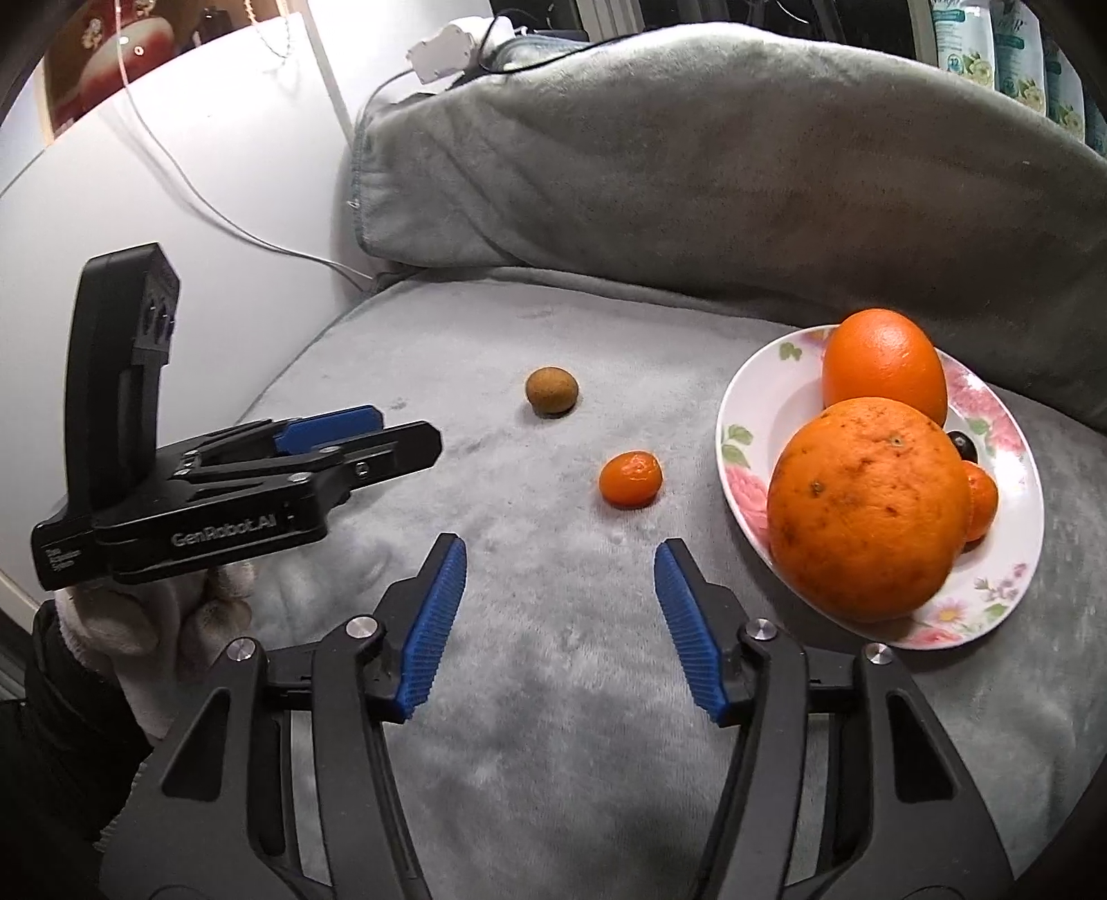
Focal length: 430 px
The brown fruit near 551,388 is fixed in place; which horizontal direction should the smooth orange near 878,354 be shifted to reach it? left
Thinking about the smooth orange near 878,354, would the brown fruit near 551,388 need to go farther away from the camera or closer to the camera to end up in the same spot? closer
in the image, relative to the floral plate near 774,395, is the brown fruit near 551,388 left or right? left
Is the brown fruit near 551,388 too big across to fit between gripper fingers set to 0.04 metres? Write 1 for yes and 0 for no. 0
